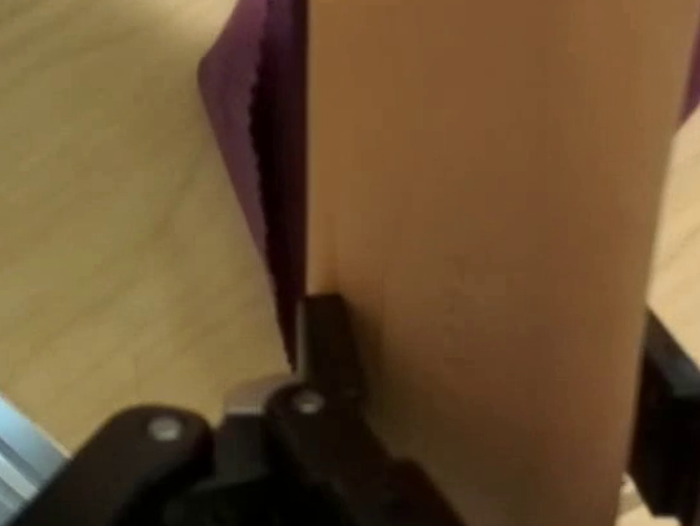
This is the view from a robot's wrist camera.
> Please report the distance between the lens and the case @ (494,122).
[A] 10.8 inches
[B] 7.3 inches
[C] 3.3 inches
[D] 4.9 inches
D
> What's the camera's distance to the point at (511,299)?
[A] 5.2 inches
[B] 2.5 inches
A
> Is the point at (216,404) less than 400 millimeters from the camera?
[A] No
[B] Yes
B
